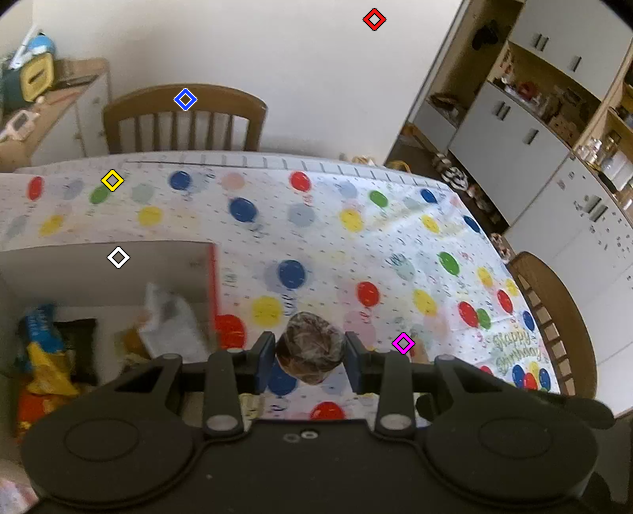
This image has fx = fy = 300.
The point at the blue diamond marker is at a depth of 0.61 meters.
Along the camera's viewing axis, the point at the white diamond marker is 0.23 meters out.
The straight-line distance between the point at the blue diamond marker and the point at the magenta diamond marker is 0.73 meters.
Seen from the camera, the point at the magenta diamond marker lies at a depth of 0.36 meters.
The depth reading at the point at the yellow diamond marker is 0.39 meters.
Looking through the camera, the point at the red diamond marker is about 0.76 meters away.
